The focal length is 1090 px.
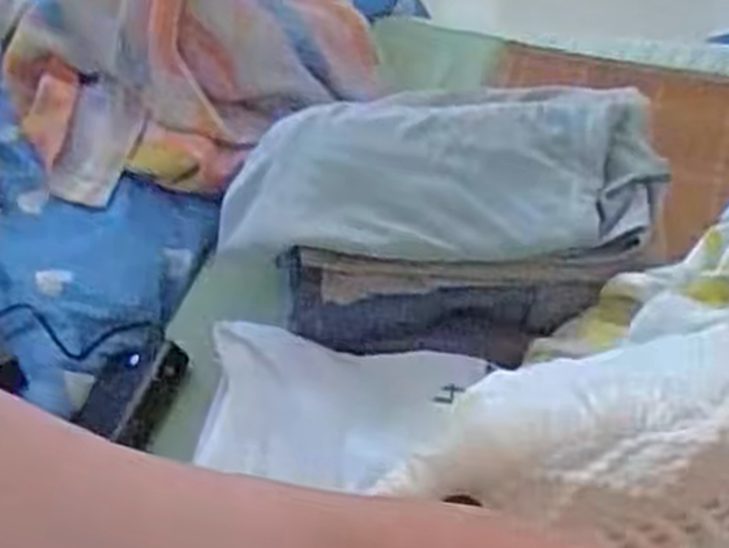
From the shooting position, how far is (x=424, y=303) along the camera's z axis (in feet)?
2.52

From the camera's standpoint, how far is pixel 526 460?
0.45 meters

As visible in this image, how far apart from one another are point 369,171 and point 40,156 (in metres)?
0.40

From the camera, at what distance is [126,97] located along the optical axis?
1.03 meters

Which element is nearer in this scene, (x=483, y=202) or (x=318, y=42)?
(x=483, y=202)

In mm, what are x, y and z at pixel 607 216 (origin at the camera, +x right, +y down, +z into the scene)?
(164, -39, 728)

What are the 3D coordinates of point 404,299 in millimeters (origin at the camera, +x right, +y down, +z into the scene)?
(28, 18, 770)

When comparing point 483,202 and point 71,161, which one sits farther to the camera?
point 71,161

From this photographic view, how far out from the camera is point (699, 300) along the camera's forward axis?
620 millimetres

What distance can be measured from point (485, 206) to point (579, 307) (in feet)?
0.32

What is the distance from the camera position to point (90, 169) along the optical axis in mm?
1000

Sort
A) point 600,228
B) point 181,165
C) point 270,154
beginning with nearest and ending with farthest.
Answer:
point 600,228 → point 270,154 → point 181,165

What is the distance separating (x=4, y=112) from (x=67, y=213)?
14.2cm

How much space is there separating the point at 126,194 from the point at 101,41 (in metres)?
0.16

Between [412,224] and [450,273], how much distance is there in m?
0.04

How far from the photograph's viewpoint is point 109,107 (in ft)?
3.38

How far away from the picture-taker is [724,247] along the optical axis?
651 millimetres

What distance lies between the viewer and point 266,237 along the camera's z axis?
767 mm

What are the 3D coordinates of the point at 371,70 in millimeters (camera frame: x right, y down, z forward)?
(7, -193, 1028)

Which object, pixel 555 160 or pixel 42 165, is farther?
pixel 42 165

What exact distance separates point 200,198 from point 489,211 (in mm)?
300

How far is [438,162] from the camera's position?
76.6 cm

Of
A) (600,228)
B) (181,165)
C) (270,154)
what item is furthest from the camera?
(181,165)
